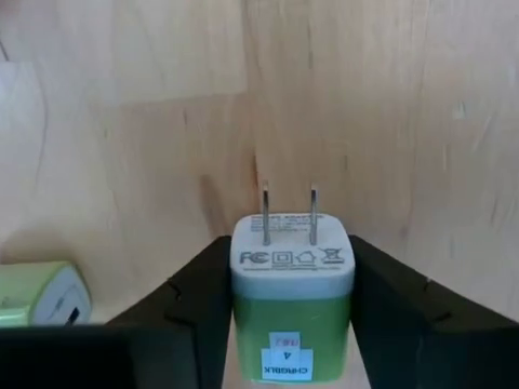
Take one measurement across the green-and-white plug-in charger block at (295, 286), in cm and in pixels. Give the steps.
Real span: about 2.9 cm
Edge pixels: (233, 286), (351, 286)
Span in the image = 351 - 233 = 118 px
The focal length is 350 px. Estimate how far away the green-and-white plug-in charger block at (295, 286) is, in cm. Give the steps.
Depth = focal length * real span / span in the image = 350 * 2.9 / 118 = 8.6 cm
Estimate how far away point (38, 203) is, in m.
0.112
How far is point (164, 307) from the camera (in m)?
0.064
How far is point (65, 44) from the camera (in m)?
0.092
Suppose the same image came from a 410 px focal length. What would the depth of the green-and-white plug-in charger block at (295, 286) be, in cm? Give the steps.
Depth = focal length * real span / span in the image = 410 * 2.9 / 118 = 10.1 cm
